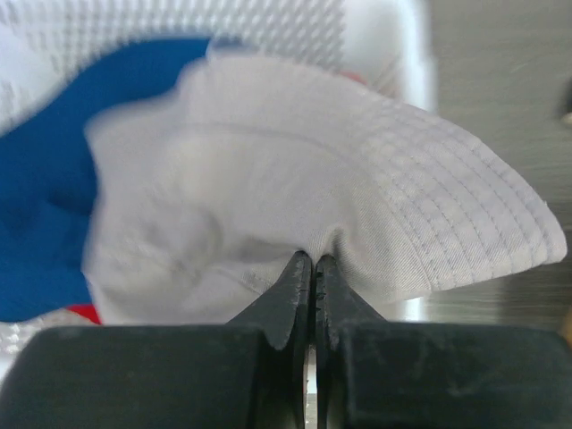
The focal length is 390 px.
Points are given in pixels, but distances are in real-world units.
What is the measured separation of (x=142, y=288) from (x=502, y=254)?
152 millimetres

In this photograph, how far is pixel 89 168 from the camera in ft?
0.977

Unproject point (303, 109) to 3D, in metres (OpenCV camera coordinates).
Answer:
(0.009, -0.050, 0.186)

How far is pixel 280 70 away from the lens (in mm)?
198

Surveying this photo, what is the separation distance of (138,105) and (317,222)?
0.215m

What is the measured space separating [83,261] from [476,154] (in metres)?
0.232

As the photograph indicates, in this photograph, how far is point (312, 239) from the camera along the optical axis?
5.72 inches

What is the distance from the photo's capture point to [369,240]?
0.148 m

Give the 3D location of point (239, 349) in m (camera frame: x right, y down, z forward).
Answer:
(-0.004, 0.012, 0.035)

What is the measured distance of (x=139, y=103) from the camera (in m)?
0.302

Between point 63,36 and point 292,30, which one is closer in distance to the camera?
point 292,30

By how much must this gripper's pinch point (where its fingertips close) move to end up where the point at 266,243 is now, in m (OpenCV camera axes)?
(-0.017, -0.007, 0.007)

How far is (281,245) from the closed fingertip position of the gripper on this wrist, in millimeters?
13

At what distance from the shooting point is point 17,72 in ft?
1.085

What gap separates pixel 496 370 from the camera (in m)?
0.031

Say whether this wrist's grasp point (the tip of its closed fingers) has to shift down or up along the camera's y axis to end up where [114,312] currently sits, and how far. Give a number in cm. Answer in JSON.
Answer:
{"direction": "down", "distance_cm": 2.5}

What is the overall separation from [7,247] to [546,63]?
0.432m

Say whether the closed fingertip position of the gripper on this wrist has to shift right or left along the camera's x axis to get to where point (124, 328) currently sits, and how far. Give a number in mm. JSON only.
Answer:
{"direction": "left", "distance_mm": 24}

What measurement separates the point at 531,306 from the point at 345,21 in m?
0.271

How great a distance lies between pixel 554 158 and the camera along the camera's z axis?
1.010 feet

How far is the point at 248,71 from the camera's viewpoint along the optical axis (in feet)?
0.659

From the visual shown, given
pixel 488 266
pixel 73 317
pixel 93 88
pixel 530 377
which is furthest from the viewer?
pixel 93 88

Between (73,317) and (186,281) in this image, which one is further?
(73,317)

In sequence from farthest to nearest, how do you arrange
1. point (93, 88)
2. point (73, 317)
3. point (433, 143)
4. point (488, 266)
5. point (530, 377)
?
point (93, 88)
point (73, 317)
point (433, 143)
point (488, 266)
point (530, 377)

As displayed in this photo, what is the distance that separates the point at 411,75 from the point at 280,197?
130 mm

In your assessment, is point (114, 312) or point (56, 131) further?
point (56, 131)

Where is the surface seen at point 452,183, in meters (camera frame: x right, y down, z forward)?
(0.069, -0.013, 0.154)
